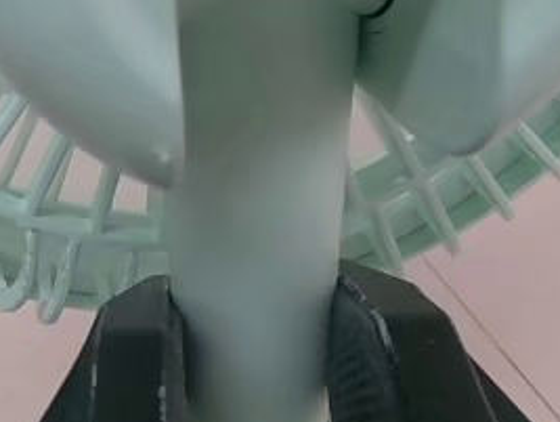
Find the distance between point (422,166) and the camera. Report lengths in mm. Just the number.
106

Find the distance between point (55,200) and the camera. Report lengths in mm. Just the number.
98

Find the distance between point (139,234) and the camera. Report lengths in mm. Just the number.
96

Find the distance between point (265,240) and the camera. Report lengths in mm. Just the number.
76

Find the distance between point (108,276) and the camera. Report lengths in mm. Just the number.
99

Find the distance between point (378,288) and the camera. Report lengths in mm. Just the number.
83

